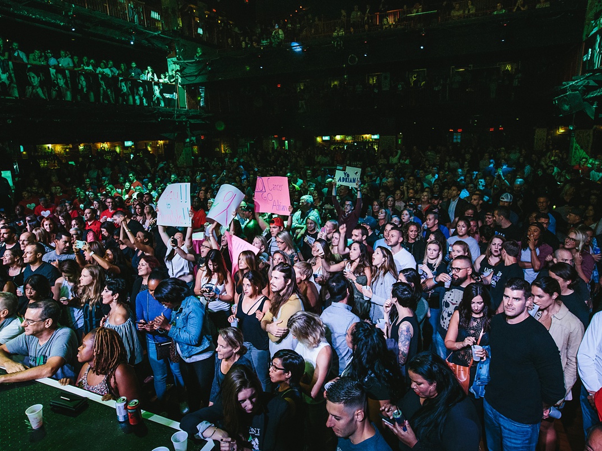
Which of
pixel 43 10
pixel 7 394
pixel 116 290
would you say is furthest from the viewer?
pixel 43 10

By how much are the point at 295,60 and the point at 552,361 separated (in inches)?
757

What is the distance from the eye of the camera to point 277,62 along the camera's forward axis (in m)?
19.6

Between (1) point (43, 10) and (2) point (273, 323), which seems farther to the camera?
(1) point (43, 10)

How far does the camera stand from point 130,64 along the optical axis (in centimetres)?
2123

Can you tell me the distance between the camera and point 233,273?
493 cm

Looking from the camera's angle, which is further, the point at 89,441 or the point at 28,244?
the point at 28,244

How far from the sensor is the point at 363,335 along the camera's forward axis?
308 cm

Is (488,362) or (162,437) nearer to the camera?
(162,437)

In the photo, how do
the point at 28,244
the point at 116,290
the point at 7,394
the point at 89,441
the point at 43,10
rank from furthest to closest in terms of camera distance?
the point at 43,10 > the point at 28,244 > the point at 116,290 > the point at 7,394 > the point at 89,441

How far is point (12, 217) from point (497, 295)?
10518 millimetres

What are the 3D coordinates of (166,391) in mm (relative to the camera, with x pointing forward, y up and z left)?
(4477, -1977, 1597)

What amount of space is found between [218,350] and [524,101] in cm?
1886

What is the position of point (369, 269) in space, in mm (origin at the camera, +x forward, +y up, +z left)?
(4564, -530, -827)

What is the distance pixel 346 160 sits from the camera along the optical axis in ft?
62.5

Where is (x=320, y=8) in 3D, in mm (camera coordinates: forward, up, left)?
(24849, 14304, -1302)

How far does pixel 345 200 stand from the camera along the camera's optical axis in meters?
8.33

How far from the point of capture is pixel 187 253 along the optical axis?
5395 millimetres

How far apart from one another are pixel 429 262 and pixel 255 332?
2.68 metres

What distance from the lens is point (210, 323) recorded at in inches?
149

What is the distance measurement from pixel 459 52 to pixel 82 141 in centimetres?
1790

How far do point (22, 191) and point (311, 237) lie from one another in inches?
467

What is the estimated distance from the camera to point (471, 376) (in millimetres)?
3279
